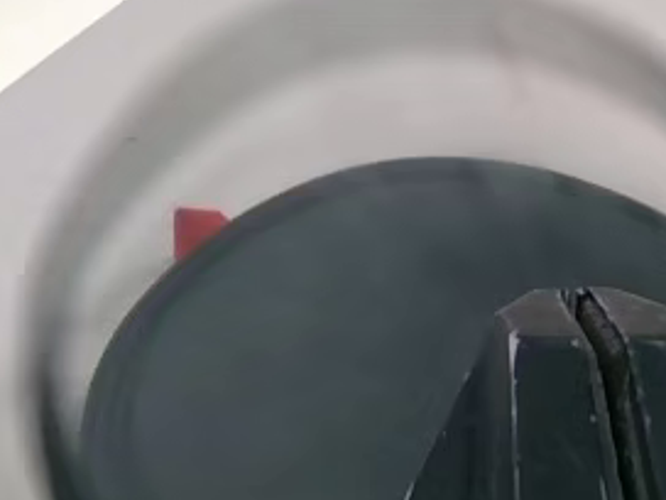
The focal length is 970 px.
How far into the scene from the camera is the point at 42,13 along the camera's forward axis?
511 millimetres

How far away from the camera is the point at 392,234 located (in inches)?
10.95

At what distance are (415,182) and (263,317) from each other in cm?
6.9

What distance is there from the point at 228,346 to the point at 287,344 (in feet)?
0.05

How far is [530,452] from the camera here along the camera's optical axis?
0.07m

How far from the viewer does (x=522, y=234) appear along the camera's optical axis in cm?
27.1

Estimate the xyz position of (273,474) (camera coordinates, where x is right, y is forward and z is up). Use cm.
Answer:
(-1.3, 21.9, -5.0)

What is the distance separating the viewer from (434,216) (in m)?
0.28

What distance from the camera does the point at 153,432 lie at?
242mm

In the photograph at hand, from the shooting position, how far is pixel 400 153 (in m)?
0.34

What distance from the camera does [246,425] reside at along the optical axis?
0.760 ft

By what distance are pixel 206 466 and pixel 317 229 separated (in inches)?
3.27

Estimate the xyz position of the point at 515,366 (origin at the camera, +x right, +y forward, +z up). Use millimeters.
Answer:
(14, 73, -9)

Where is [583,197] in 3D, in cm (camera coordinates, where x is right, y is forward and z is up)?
(7.4, 27.9, 1.5)

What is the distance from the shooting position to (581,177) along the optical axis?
0.31 meters
